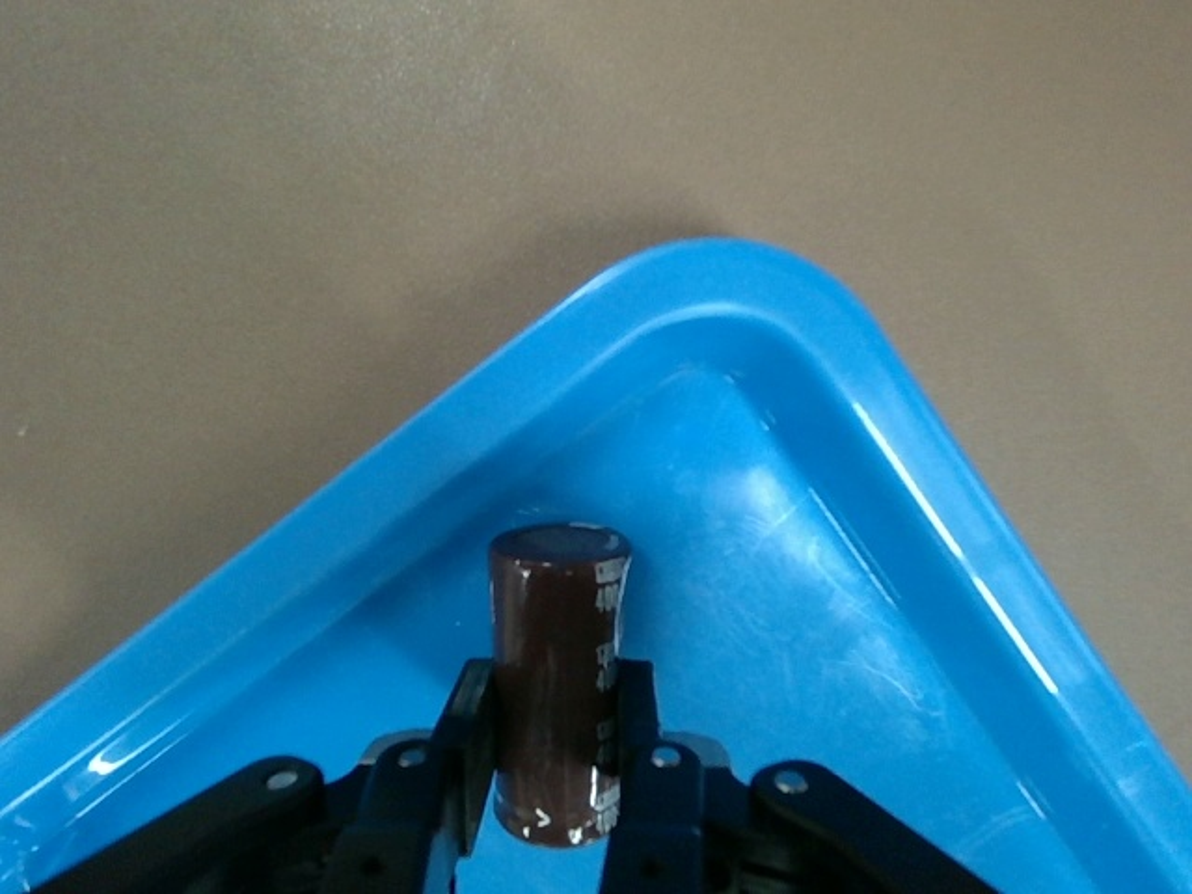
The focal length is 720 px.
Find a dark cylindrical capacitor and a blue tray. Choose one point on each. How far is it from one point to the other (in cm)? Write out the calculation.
Dark cylindrical capacitor: at (555, 572), depth ≈ 13.8 cm
Blue tray: at (839, 606), depth ≈ 16.6 cm
Offset across the image ≈ 6.5 cm
Depth offset = 16.6 − 13.8 = 2.8 cm
Total distance = √(offset across the image² + depth offset²) = √(6.5² + 2.8²) = 7.1 cm
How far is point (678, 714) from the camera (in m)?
0.171
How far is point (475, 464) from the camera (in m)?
0.130
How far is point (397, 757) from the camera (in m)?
0.118
